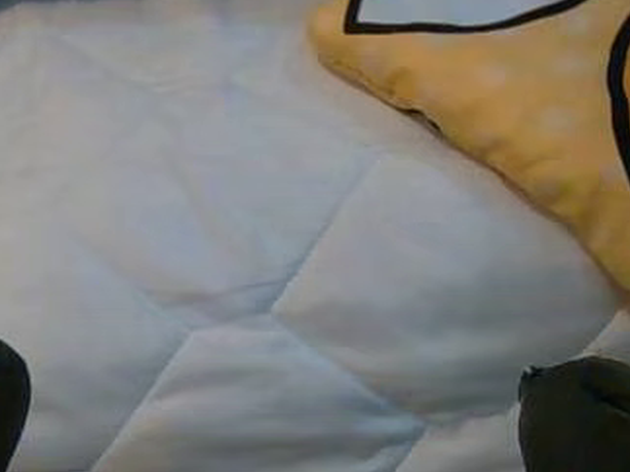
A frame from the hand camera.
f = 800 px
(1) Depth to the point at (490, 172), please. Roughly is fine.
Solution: 35 cm
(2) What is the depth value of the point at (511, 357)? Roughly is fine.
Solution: 35 cm
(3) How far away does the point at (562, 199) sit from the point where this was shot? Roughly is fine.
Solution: 33 cm
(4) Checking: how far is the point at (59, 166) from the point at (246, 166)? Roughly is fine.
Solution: 10 cm
